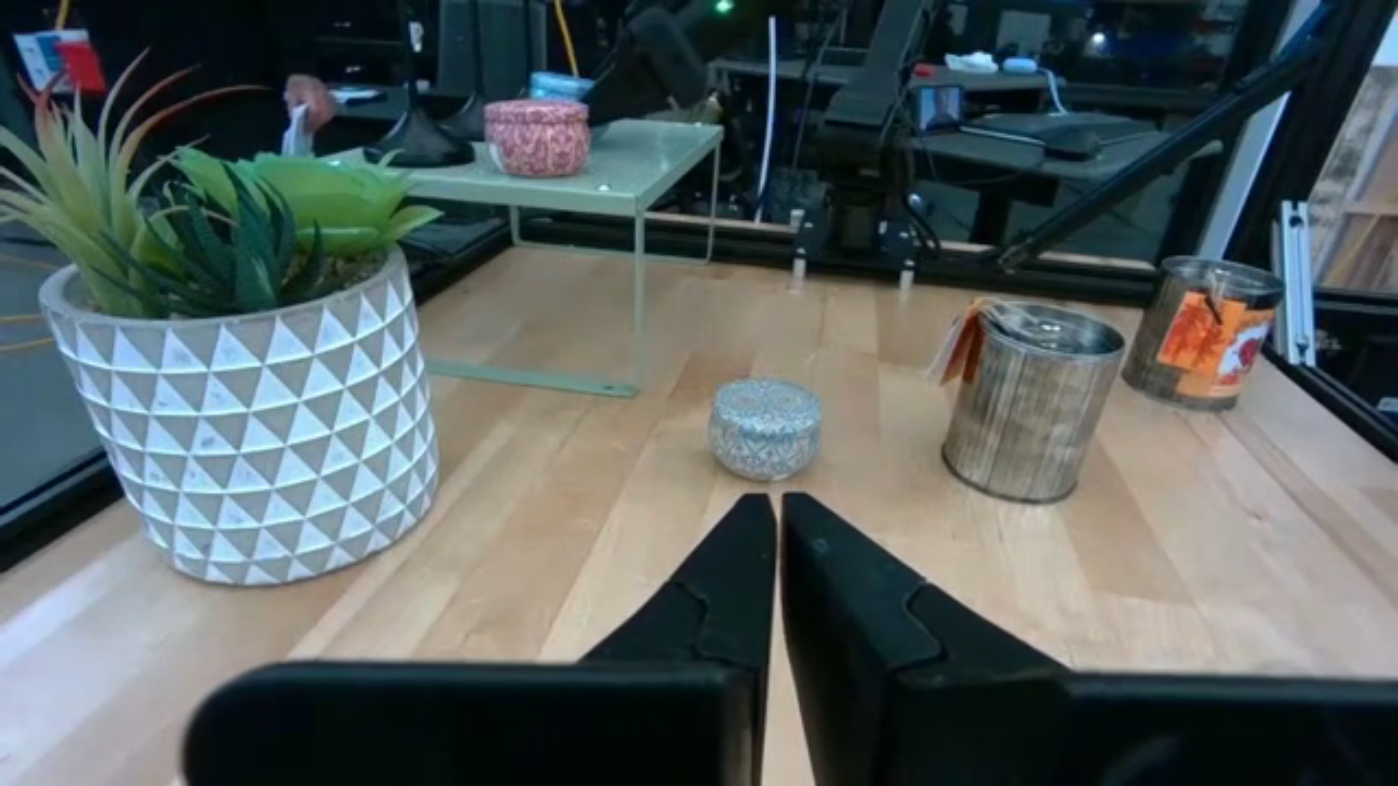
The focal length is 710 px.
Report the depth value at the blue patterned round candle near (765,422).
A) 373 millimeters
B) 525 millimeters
A) 373 millimeters
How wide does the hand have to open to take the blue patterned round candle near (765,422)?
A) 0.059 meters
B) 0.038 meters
A) 0.059 meters
